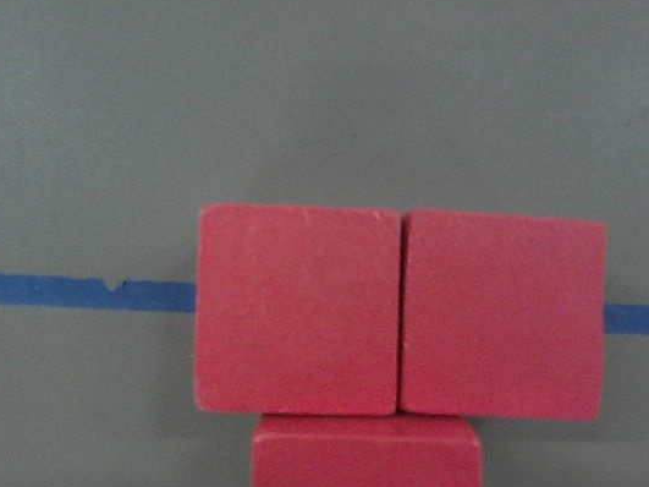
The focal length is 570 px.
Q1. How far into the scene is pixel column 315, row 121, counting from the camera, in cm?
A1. 19.1 cm.

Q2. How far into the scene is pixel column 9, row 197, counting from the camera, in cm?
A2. 18.4 cm.

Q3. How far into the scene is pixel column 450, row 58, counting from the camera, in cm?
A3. 19.5 cm.

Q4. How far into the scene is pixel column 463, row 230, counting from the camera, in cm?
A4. 14.2 cm.

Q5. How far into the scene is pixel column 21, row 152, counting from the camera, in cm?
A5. 18.5 cm.

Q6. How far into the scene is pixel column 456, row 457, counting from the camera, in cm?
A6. 12.9 cm.

